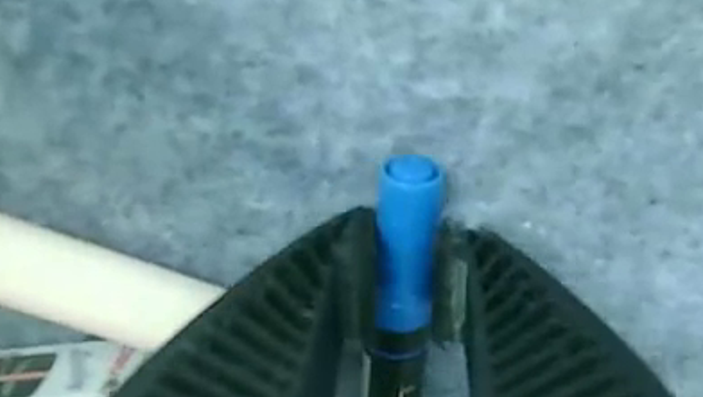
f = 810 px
Query: If the camera image were flipped horizontally, on which side of the blue cap at column 409, row 227 would the cream pen at column 20, row 264 appear, right or left?
(A) left
(B) right
Result: (B) right
Query: If the blue cap at column 409, row 227 is dragged toward the cream pen at column 20, row 264, which side of the blue cap at column 409, row 227 trails, left or right?
(A) left
(B) right
Result: (B) right
